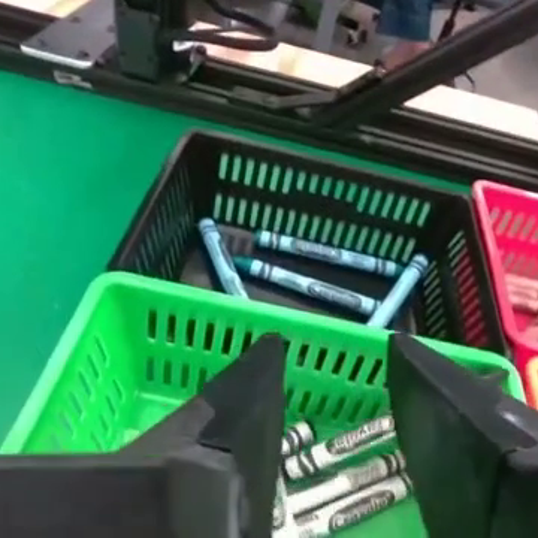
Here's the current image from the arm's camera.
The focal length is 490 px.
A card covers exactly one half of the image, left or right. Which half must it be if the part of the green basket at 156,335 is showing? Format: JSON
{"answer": "right"}
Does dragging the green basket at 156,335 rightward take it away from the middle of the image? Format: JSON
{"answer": "no"}
